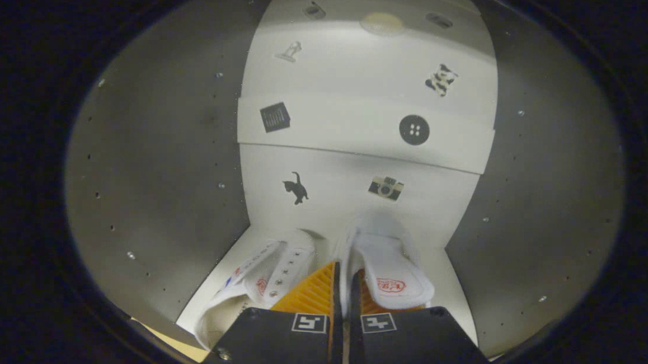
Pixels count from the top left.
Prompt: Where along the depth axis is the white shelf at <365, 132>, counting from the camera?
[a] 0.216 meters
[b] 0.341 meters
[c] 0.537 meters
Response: a

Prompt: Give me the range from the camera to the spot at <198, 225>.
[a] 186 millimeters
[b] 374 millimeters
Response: a

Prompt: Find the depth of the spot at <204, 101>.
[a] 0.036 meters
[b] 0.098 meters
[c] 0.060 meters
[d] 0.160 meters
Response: d

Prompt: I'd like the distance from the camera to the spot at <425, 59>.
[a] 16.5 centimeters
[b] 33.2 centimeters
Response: a

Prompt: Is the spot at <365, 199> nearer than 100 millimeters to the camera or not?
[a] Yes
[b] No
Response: b

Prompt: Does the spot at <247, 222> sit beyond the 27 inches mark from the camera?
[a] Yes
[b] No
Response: b

